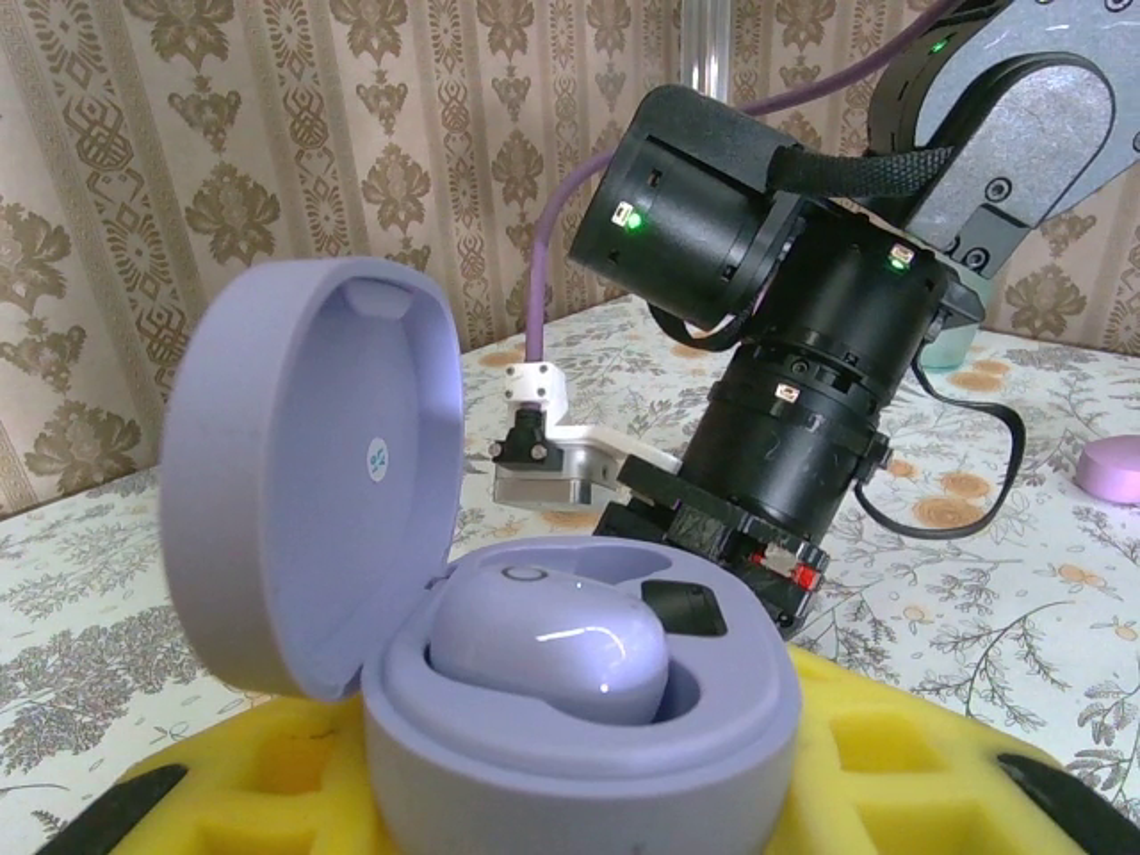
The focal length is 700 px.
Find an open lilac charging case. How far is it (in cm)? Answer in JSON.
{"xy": [570, 731], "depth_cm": 4.9}
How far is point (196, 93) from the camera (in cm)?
47.2
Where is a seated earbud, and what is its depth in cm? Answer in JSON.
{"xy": [544, 651], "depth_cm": 5.5}
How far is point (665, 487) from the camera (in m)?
0.211
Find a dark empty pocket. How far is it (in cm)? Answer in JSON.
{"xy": [620, 563], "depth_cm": 9.1}
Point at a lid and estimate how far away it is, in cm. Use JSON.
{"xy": [269, 535], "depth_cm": 4.7}
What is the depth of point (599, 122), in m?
0.750
